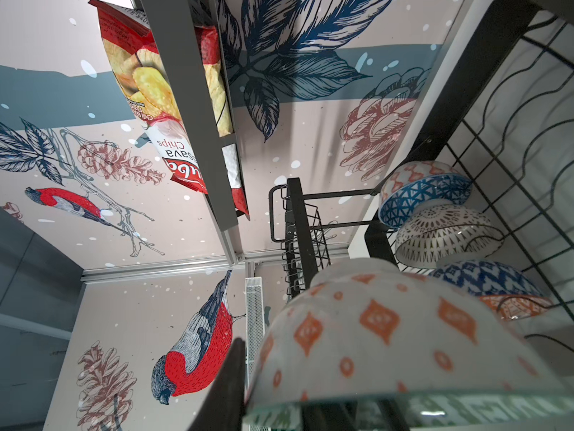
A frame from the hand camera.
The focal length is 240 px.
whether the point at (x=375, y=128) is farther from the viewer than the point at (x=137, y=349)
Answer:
no
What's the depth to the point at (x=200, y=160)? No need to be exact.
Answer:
about 306 mm
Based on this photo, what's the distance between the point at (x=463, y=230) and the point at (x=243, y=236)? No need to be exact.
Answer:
about 598 mm
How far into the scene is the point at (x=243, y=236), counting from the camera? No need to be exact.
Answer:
about 797 mm
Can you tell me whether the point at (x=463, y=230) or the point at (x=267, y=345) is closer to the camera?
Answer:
the point at (x=267, y=345)
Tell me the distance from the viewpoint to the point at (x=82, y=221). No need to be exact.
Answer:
about 631 mm
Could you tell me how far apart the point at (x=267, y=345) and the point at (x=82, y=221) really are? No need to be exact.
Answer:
about 783 mm
